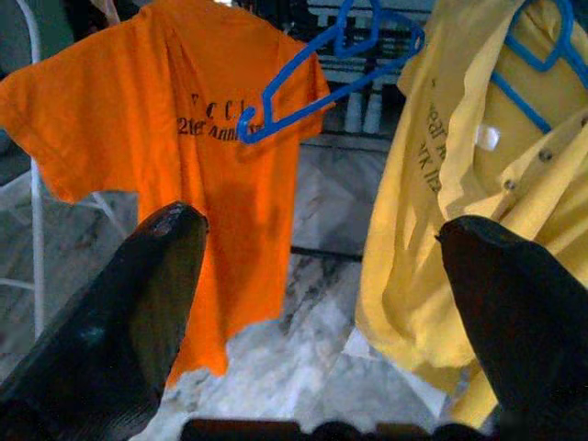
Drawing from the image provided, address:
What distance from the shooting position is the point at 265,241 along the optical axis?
2.070 feet

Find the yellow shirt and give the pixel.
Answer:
[410,248]

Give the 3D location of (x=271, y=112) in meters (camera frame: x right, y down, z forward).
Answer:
(-0.032, -0.143, 0.511)

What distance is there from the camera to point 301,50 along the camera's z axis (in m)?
0.493

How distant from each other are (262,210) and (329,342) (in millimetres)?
465

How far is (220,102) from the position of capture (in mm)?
472

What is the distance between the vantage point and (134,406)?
6.7 centimetres

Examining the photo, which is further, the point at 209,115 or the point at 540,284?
the point at 209,115

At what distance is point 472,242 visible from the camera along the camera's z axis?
0.088 meters

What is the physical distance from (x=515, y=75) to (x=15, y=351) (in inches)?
44.23

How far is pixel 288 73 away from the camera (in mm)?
497

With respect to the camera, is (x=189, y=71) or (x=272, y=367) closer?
(x=189, y=71)

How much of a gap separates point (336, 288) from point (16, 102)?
0.850 meters

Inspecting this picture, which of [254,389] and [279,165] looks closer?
[279,165]

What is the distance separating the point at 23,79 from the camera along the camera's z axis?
1.114 feet

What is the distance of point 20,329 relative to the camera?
0.924 m

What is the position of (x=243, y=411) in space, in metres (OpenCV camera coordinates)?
(-0.109, 0.417, 0.794)

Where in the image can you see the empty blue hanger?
(345, 90)

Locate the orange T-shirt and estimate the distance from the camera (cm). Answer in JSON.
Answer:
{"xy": [185, 185], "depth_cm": 46.1}

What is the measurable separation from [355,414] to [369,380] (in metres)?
0.085
